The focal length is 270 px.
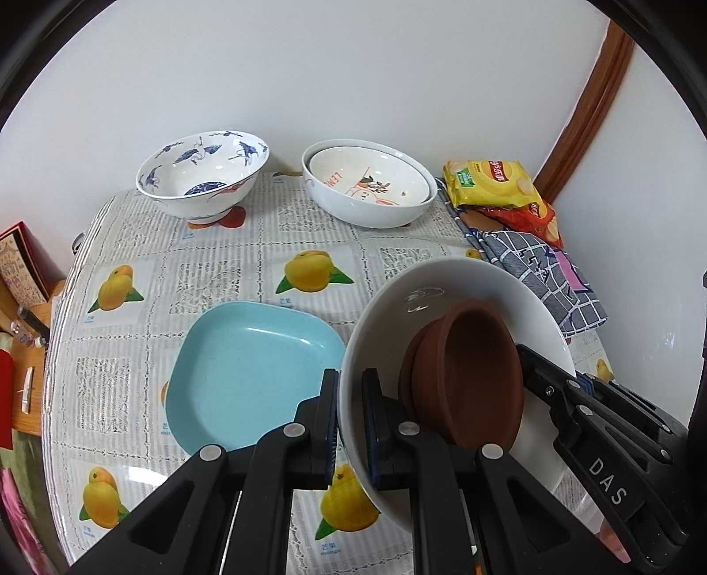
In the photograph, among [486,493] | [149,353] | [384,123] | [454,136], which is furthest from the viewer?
[454,136]

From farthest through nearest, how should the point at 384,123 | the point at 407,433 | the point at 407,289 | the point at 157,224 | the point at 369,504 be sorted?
the point at 384,123 > the point at 157,224 > the point at 369,504 > the point at 407,289 > the point at 407,433

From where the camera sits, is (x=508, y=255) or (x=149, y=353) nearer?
(x=149, y=353)

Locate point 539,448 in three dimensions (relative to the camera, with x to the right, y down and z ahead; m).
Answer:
(0.099, 0.073, 0.102)

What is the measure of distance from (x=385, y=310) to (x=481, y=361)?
61mm

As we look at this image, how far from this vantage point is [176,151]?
0.951 ft

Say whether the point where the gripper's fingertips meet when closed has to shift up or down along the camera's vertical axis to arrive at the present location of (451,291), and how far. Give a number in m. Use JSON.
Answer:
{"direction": "up", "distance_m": 0.043}

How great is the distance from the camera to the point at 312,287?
0.958ft

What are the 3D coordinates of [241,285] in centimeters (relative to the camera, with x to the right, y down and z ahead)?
(-11.5, -2.4, 27.5)

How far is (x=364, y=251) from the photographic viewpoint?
33.1cm

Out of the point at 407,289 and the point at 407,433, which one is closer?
the point at 407,433

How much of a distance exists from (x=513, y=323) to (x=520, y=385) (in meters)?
0.035

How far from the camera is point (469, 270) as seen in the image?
0.388 feet

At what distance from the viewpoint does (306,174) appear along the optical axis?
30.7 centimetres

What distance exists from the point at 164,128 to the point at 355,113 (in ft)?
1.026

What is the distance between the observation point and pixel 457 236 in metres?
0.409

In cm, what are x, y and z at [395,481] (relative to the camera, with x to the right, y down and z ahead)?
(1.3, 4.9, 6.5)

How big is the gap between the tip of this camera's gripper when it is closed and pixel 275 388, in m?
0.114

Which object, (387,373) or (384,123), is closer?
(387,373)

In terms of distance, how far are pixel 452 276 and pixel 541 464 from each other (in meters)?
0.109

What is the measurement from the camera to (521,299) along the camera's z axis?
0.121 m

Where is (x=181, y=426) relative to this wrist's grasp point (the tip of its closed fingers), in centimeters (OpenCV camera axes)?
(-13.0, 5.7, 3.7)

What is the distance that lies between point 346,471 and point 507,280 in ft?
0.636

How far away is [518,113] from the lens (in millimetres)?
381

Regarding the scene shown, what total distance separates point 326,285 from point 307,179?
0.460 ft

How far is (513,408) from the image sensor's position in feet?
0.346

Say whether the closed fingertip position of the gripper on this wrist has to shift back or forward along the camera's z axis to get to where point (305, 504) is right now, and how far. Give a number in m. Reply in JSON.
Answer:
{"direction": "forward", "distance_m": 0.050}
